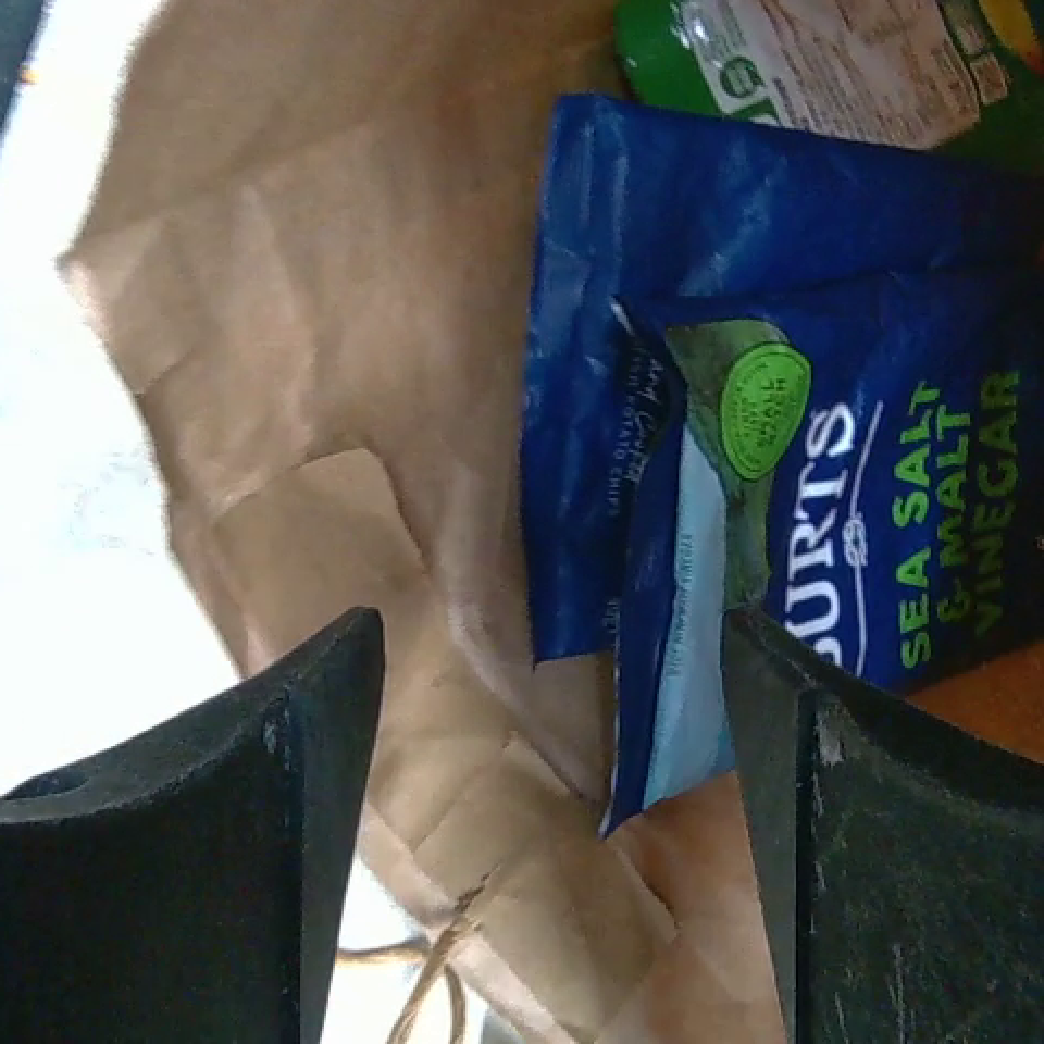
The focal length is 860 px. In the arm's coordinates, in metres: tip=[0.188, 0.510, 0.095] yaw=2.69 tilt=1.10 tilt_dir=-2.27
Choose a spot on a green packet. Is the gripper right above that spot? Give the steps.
Green packet: pixel (962, 77)
Going straight down, the gripper lands at: (447, 634)
Error right in the image ≈ 0.135 m
Error up in the image ≈ 0.158 m
Image right, in the arm's axes = (cos(yaw), sin(yaw)) = (cos(2.69), sin(2.69)) = (-0.900, 0.436)
Image up, in the arm's axes = (-sin(yaw), cos(yaw)) = (-0.436, -0.900)
Move = error right × image right + error up × image up = 0.135 × (-0.900, 0.436) + 0.158 × (-0.436, -0.900) = (-0.190, -0.083) m
Goal = tip + move = (0.188, 0.510) + (-0.190, -0.083) = (-0.002, 0.427) m
Length of the move = √((-0.190)² + (-0.083)²) = 0.207 m
Lined up (within 0.02 m)? 0.207 ≥ 0.02, so no
